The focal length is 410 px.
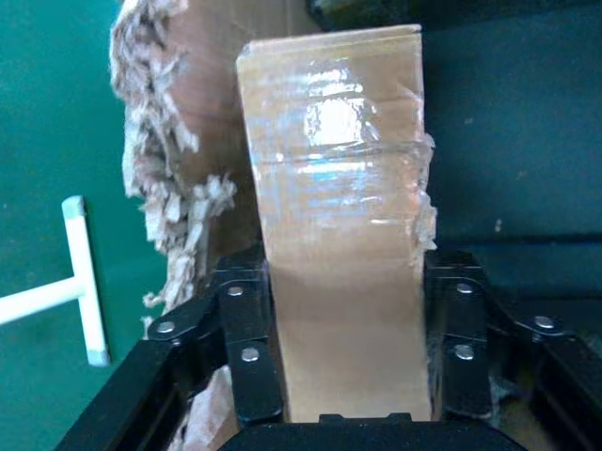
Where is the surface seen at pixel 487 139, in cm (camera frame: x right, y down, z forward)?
(15.2, -7.0, 32.6)

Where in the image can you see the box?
[344,235]

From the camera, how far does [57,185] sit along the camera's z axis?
1.318ft

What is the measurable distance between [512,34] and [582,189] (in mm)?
132

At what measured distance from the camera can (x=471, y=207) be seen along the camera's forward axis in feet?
1.112

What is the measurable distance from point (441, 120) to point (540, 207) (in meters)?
0.106

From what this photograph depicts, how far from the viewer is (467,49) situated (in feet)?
1.046

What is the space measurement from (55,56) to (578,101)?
1.451ft

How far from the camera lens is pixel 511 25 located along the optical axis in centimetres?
30.6

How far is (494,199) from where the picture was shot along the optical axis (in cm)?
33.3

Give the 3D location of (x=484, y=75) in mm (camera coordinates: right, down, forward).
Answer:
(146, -119, 318)

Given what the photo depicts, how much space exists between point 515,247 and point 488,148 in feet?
0.272

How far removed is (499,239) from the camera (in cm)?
33.3

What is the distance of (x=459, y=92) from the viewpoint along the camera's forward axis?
0.327 metres

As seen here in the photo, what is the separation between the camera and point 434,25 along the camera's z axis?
0.323 m
